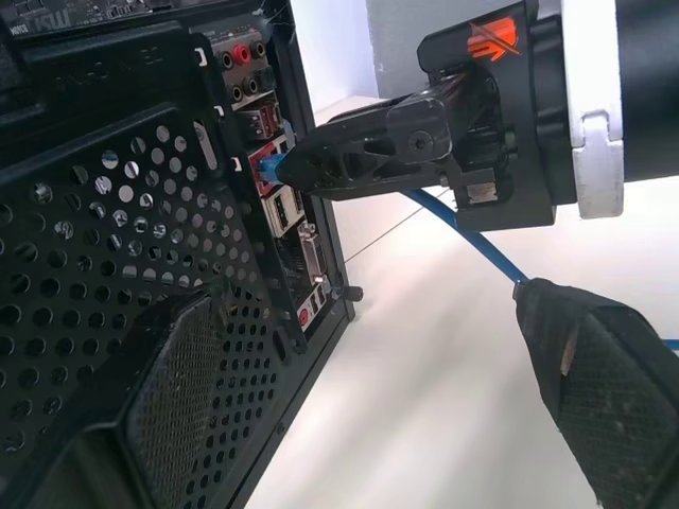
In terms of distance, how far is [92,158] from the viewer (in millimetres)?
114

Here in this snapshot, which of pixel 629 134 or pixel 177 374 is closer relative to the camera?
pixel 177 374

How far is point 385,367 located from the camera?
9.59 inches

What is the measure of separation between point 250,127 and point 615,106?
5.19 inches

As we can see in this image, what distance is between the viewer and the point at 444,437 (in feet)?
0.654

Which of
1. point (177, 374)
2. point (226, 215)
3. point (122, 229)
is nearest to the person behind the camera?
point (177, 374)

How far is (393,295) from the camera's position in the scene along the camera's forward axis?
0.294m

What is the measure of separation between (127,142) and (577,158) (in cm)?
12.5

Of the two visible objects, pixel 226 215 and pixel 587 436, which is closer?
pixel 587 436

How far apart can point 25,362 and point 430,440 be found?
0.167m

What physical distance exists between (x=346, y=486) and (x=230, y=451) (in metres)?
0.056

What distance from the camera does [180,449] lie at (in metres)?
0.070

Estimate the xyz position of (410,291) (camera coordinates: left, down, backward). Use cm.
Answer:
(-4.9, 2.4, -29.4)

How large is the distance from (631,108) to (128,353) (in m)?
0.115

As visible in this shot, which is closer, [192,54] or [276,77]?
[192,54]

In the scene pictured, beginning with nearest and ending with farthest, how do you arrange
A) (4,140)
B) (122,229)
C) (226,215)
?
(4,140) < (122,229) < (226,215)

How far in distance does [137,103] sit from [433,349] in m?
0.197

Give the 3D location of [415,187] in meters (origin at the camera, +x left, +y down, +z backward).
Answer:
(-0.025, -0.023, -0.136)

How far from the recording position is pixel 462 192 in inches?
5.00

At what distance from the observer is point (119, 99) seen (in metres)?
0.121

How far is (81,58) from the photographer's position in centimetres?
10.9

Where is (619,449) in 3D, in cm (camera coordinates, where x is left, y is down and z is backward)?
(-4.3, 3.0, -6.4)

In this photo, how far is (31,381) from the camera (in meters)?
0.104
